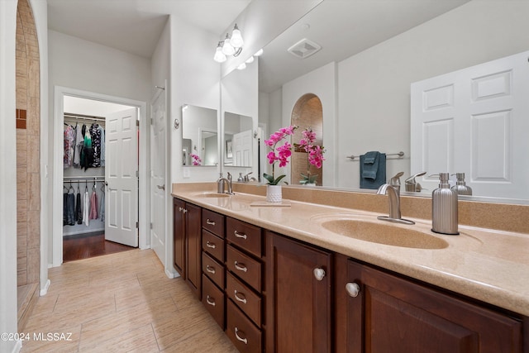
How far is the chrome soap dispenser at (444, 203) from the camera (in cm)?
80.3
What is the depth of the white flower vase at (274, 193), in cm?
161.5
